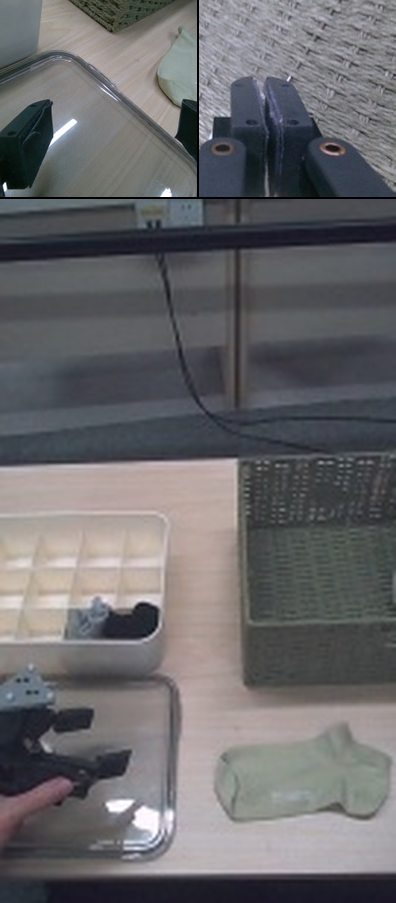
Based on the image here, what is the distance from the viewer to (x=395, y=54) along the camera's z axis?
193 mm

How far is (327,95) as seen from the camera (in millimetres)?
189

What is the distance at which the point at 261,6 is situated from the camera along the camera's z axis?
8.08 inches

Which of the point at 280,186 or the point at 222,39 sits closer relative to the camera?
the point at 280,186

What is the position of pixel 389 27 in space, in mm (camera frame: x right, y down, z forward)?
(56, -45, 197)

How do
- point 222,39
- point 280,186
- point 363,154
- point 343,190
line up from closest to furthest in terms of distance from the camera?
point 343,190
point 280,186
point 363,154
point 222,39

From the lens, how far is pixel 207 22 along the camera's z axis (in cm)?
20.5

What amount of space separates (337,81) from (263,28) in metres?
0.061

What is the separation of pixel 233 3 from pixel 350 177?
175mm

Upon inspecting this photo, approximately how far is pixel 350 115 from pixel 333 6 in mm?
74

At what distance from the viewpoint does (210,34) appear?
0.202m

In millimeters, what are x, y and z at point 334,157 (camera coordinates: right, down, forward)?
(8, 14, 74)

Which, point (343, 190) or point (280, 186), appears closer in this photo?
point (343, 190)

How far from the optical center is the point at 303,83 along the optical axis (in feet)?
0.631

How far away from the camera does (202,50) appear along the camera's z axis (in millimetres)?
200

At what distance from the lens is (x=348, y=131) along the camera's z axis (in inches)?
7.25

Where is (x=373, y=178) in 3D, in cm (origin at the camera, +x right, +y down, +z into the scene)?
(1.5, 1.7, 6.7)

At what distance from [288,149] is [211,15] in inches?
6.19

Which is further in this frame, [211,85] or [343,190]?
[211,85]

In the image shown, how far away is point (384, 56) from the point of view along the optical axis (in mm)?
193

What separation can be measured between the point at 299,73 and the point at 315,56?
0.016m

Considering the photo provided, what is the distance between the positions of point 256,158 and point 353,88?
0.391 ft

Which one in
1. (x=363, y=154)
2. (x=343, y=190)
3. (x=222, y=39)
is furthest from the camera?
(x=222, y=39)
